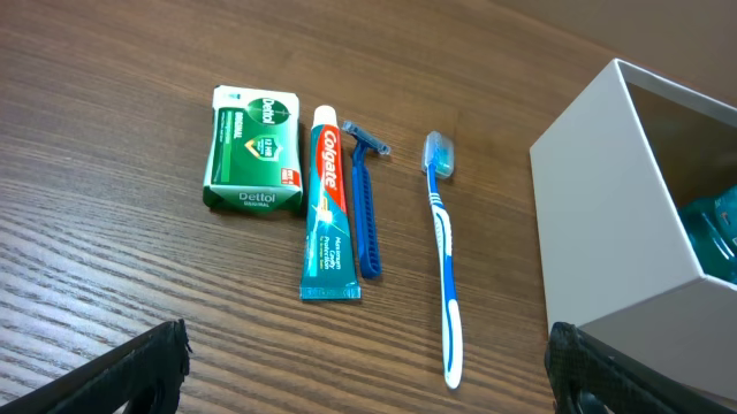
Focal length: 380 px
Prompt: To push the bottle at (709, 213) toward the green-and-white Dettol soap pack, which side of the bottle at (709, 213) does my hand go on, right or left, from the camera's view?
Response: Right

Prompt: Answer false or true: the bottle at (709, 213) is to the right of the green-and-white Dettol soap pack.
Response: True

